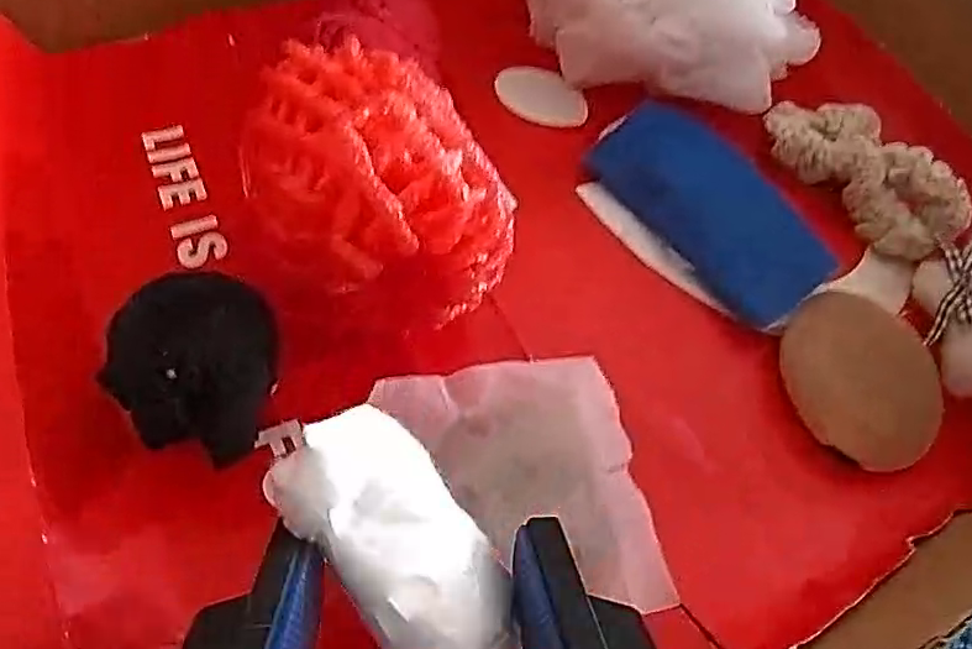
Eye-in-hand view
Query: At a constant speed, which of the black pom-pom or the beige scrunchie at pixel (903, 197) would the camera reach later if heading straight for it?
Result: the beige scrunchie
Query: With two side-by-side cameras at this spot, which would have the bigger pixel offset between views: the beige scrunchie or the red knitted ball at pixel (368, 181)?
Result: the red knitted ball
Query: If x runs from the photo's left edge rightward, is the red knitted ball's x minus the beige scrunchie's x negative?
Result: yes
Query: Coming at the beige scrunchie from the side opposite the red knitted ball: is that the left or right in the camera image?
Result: right
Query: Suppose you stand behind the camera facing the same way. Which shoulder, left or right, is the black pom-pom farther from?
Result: right
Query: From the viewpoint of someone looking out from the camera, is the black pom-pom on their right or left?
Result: left
